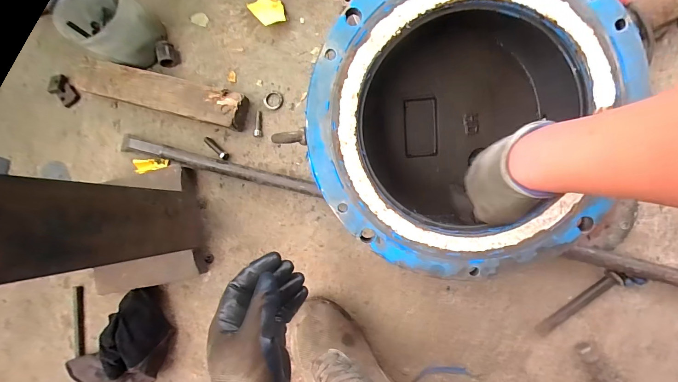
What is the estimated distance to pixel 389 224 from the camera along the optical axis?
377 millimetres

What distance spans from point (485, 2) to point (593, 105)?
0.156 meters

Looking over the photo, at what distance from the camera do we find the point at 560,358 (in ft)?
1.666

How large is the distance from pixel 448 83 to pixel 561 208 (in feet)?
0.738

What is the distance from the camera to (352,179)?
37.2 centimetres

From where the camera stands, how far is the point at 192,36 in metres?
0.635

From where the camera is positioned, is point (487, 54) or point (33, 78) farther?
point (33, 78)

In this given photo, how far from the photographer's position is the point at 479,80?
1.543 ft

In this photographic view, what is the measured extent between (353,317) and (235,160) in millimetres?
353

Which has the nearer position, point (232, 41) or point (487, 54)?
point (487, 54)

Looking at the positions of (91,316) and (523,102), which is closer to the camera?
(523,102)

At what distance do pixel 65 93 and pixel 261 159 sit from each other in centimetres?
43.5

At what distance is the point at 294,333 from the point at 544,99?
1.709 ft

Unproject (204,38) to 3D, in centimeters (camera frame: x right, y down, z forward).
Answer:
(-26.3, -29.7, 63.6)

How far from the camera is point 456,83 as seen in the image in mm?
472

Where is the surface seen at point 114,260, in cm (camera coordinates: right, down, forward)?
(-30.1, 9.3, 43.7)

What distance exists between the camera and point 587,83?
1.122ft

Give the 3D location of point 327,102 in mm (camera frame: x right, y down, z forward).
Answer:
(-13, -98, 362)

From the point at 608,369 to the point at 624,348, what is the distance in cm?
4.2

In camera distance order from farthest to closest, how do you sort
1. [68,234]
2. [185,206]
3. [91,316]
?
[91,316] > [185,206] > [68,234]

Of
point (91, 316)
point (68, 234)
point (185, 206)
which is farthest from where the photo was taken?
point (91, 316)

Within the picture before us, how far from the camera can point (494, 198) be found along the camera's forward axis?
1.128 ft

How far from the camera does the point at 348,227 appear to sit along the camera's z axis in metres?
0.383
